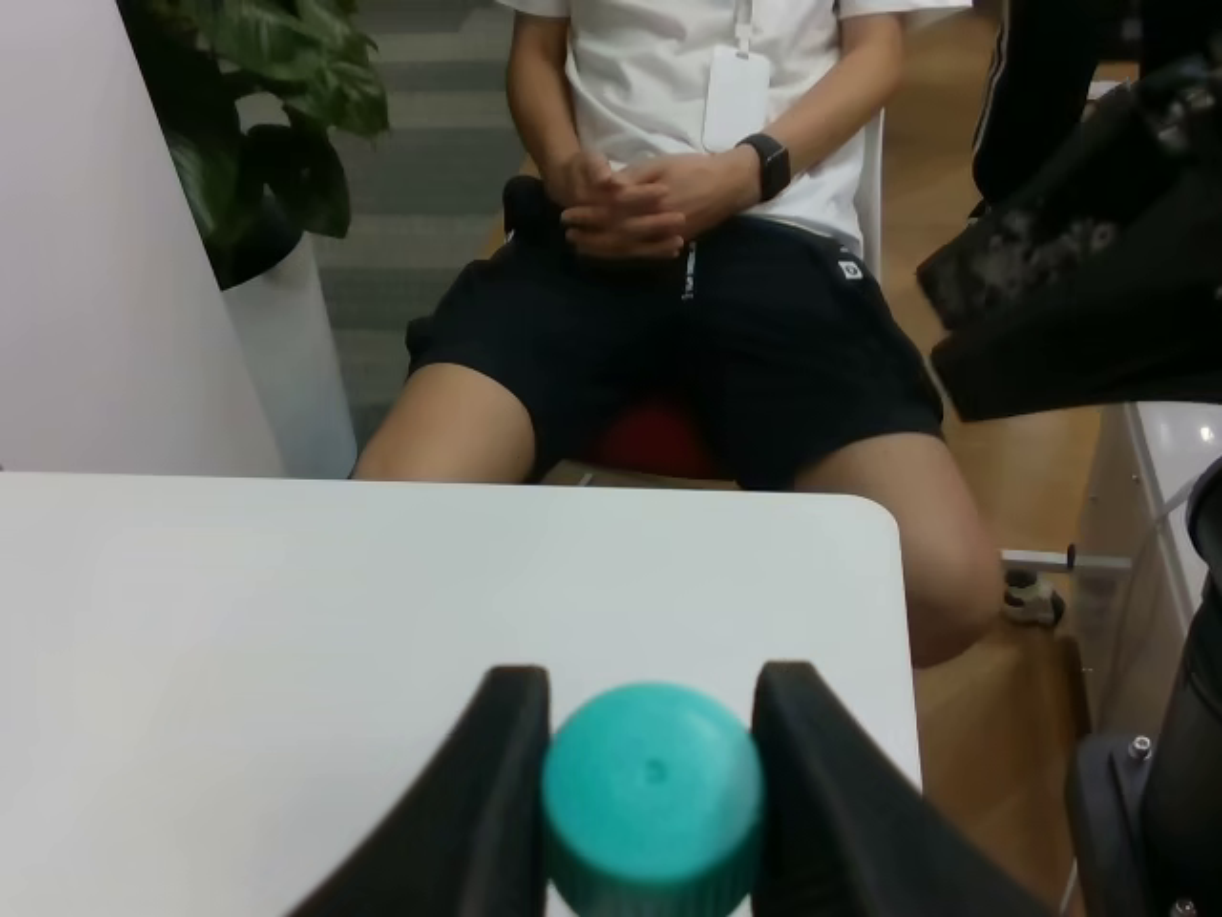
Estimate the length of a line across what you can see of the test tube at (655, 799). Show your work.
True size: about 2.0 cm
Edges: (543, 799), (762, 799)
Size in pixels = 762 - 543 = 219 px
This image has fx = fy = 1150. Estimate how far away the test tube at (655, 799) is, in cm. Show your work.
Distance from the camera = focal length * true size / size in pixels = 1150 * 2.0 / 219 = 10.5 cm
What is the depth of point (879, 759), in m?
0.099
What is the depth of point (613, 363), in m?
1.103
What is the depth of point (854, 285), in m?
1.065
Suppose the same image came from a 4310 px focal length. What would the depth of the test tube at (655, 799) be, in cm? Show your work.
Distance from the camera = focal length * true size / size in pixels = 4310 * 2.0 / 219 = 39.4 cm
